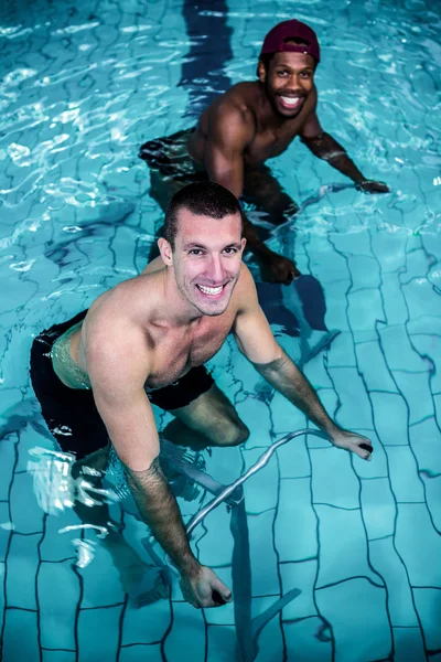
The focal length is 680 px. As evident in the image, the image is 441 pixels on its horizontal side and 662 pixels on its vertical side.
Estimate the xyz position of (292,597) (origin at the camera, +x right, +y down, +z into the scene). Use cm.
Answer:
(29, 107, 272)

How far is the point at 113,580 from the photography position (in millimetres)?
2740

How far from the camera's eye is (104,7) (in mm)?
6496

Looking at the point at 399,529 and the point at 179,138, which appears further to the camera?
the point at 179,138

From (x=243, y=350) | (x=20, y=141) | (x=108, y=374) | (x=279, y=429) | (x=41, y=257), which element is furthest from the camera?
(x=20, y=141)

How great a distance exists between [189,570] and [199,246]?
1068mm

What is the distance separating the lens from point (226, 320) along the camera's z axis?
2559 millimetres

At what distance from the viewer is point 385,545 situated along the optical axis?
2.89 meters

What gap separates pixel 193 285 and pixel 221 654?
1400 mm

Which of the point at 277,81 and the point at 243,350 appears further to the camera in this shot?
the point at 277,81

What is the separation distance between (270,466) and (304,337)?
825 millimetres

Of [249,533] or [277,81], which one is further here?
[277,81]

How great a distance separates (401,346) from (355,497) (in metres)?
0.99

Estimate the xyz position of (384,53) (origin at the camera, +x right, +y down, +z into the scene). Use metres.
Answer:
(1.41, -2.40, 5.88)

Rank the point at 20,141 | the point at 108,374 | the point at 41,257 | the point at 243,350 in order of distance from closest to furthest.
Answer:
the point at 108,374, the point at 243,350, the point at 41,257, the point at 20,141

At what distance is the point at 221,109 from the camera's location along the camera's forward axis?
3609mm

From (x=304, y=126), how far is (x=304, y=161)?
633 mm

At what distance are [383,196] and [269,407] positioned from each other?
190 cm

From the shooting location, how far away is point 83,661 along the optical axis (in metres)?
2.52

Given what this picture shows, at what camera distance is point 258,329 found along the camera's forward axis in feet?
8.66

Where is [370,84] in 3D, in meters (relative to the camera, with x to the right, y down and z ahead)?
(1.21, -1.99, 5.48)

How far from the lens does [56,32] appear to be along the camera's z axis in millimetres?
6117

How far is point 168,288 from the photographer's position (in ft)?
7.61
